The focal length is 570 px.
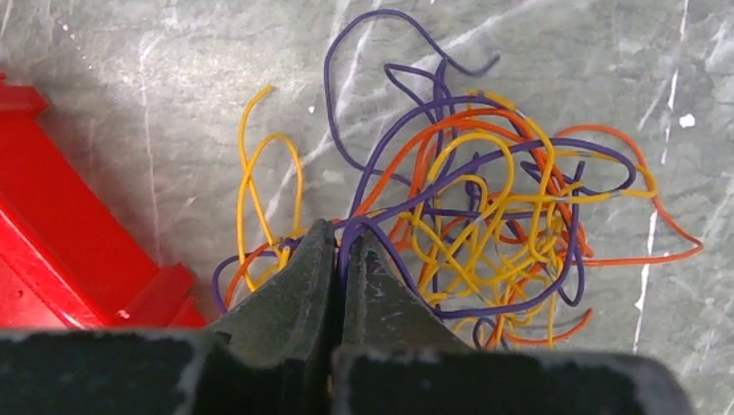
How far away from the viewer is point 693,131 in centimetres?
24.9

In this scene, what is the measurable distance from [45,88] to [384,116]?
13.6 centimetres

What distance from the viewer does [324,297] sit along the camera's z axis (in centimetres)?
9.5

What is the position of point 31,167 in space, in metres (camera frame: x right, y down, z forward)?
(-0.114, -0.014, 0.193)

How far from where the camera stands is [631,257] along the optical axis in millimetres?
257

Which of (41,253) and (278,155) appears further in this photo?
(278,155)

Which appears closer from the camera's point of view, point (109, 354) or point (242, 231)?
point (109, 354)

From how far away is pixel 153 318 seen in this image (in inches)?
7.49

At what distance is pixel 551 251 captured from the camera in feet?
0.799

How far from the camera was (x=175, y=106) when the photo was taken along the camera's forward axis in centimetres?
23.0

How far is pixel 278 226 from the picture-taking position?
242mm

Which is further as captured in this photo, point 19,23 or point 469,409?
point 19,23

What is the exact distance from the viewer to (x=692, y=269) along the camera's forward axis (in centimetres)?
26.0

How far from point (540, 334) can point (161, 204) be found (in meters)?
0.174

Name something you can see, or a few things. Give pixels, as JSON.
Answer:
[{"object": "cables", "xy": [477, 204]}]

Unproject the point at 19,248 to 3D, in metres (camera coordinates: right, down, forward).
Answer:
(-0.095, 0.011, 0.158)

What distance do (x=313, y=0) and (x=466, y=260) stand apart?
0.414 feet

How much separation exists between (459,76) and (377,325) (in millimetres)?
173
